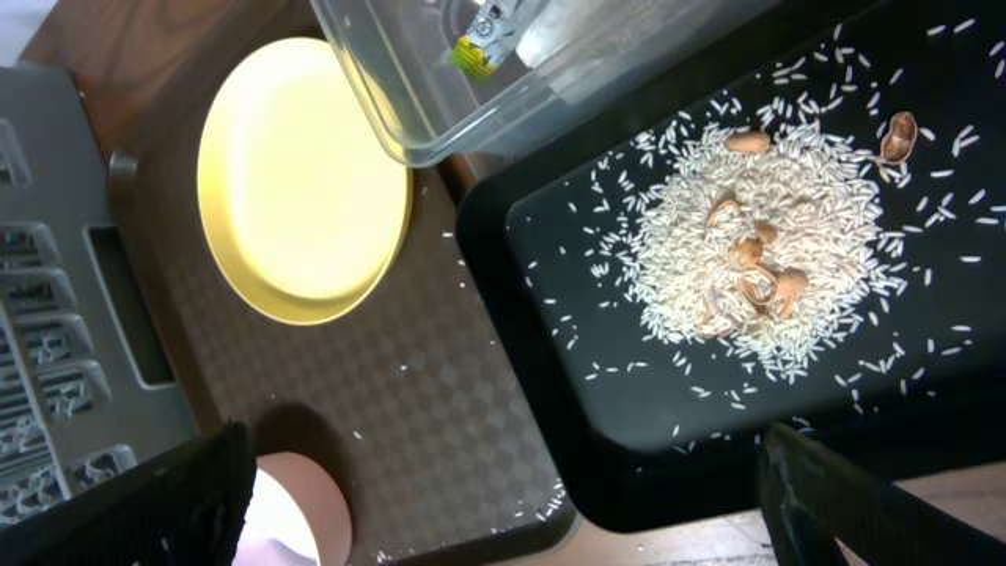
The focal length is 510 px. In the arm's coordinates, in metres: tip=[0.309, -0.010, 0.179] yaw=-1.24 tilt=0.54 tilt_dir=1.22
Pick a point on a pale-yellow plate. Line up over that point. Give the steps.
Pale-yellow plate: pixel (305, 191)
Going straight down, the gripper lands at: (651, 316)
Error right in the picture ≈ -0.232 m
Error up in the picture ≈ 0.070 m
Picture right, in the arm's axes = (cos(yaw), sin(yaw)) = (cos(-1.24), sin(-1.24)) = (0.325, -0.946)
Picture up, in the arm's axes = (-sin(yaw), cos(yaw)) = (0.946, 0.325)
Move = error right × picture right + error up × picture up = -0.232 × (0.325, -0.946) + 0.070 × (0.946, 0.325) = (-0.009, 0.242) m
Target = tip + move = (0.309, -0.010) + (-0.009, 0.242) = (0.300, 0.232) m
Distance to move = √((-0.009)² + 0.242²) = 0.242 m
Lined up to begin with (within 0.02 m)? 0.242 ≥ 0.02, so no
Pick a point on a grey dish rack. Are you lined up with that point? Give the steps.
Grey dish rack: pixel (96, 414)
Going straight down, the gripper lands at: (651, 316)
Error right in the picture ≈ -0.386 m
Error up in the picture ≈ -0.093 m
Picture right, in the arm's axes = (cos(yaw), sin(yaw)) = (cos(-1.24), sin(-1.24)) = (0.325, -0.946)
Picture up, in the arm's axes = (-sin(yaw), cos(yaw)) = (0.946, 0.325)
Move = error right × picture right + error up × picture up = -0.386 × (0.325, -0.946) + (-0.093) × (0.946, 0.325) = (-0.213, 0.335) m
Target = tip + move = (0.309, -0.010) + (-0.213, 0.335) = (0.096, 0.325) m
Distance to move = √((-0.213)² + 0.335²) = 0.397 m
Lined up (within 0.02 m)? 0.397 ≥ 0.02, so no
